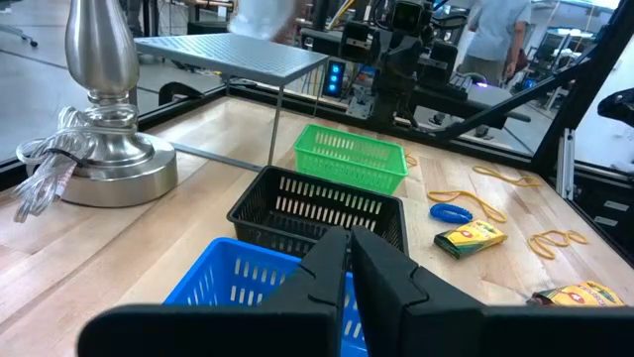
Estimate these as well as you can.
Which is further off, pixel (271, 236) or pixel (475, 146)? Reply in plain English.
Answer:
Pixel (475, 146), by depth.
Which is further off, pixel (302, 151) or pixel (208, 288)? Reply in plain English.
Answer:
Pixel (302, 151), by depth.
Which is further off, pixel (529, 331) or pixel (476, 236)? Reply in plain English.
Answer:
Pixel (476, 236), by depth.
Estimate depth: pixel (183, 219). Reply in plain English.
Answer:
Estimated at 33.0 centimetres.
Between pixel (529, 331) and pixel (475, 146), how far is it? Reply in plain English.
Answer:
approx 76.0 centimetres
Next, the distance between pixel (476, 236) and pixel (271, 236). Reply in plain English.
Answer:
About 26.2 centimetres.
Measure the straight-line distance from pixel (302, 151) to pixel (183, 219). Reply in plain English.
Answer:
~16.2 centimetres
